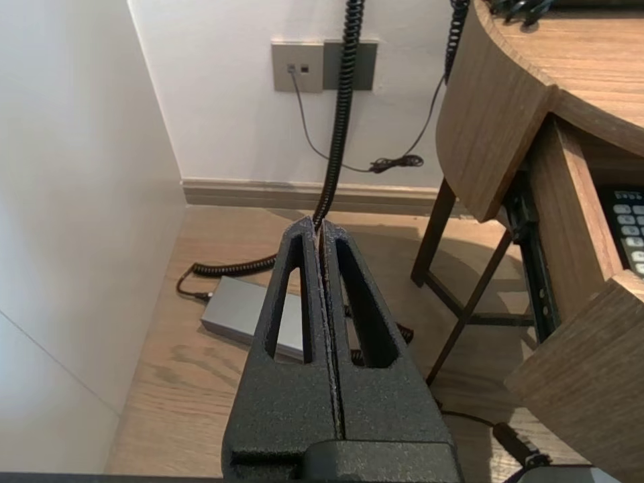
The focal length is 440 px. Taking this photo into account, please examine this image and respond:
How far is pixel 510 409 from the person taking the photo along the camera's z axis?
0.763 metres

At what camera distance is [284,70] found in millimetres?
754

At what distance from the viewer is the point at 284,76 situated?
2.507ft

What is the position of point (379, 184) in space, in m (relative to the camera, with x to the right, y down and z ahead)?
(0.122, -0.124, 0.977)

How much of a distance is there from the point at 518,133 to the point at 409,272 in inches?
22.85

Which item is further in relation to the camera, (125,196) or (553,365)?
(125,196)

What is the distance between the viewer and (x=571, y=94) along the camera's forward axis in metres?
0.337

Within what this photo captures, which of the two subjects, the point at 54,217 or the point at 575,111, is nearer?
the point at 575,111

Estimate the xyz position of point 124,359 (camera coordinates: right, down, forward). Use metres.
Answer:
(-0.342, 0.205, 0.723)

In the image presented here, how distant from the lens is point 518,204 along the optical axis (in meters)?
0.398

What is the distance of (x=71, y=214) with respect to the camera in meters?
0.557

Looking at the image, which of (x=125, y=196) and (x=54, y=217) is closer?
(x=54, y=217)

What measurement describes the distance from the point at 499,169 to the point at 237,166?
64.9 centimetres

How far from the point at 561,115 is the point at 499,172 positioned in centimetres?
7.0

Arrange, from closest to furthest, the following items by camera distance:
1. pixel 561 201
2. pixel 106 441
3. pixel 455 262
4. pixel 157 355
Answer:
pixel 561 201
pixel 106 441
pixel 157 355
pixel 455 262

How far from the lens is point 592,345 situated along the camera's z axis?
0.270m

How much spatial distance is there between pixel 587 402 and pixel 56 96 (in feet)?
1.995

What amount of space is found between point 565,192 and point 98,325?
62.5cm

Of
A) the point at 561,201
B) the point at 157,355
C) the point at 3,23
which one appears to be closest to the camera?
the point at 561,201

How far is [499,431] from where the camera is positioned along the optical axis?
0.720 meters

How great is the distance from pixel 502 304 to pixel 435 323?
148 millimetres

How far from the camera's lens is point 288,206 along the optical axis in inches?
40.19

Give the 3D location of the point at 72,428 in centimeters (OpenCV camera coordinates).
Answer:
(-35.0, 26.4, 57.5)
